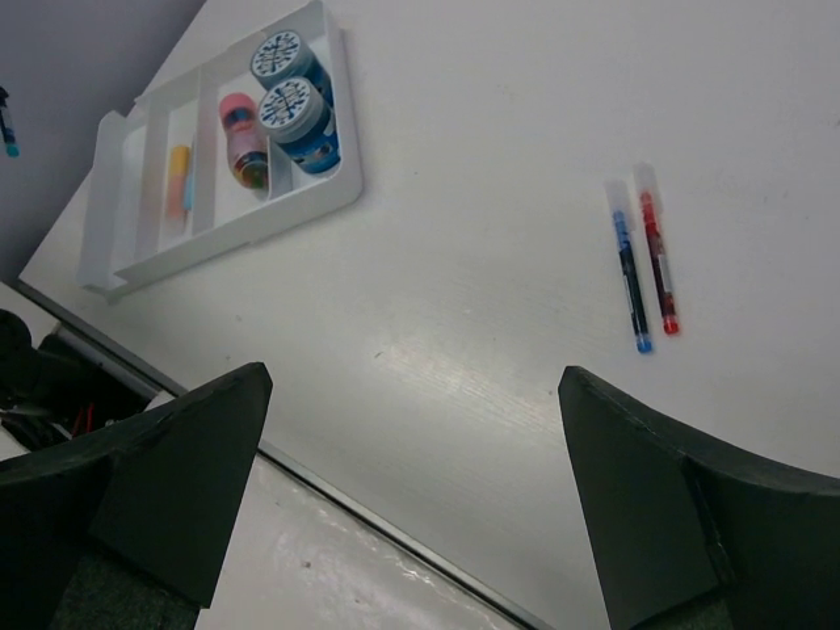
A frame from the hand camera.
The blue pen seen at [617, 189]: nearer than 250 millimetres to the end effector's fingertips? True or false? -> false
